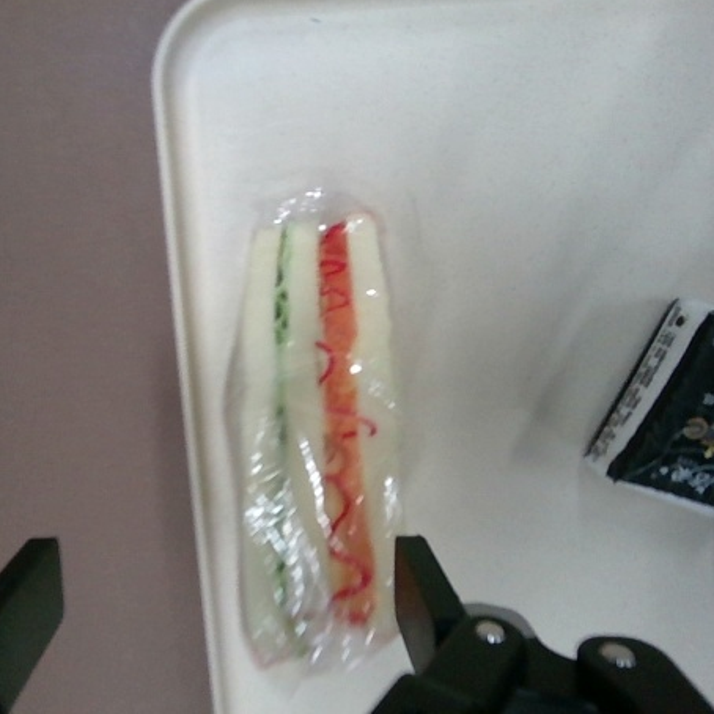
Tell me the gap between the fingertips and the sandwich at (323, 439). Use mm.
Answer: ~70mm
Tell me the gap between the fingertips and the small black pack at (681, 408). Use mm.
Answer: ~172mm
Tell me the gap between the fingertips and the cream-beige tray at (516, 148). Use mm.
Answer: ~172mm
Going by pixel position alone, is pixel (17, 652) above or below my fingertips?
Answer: below
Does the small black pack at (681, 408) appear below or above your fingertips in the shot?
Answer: above
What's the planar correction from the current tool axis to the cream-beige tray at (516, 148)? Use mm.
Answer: right 100mm and up 113mm
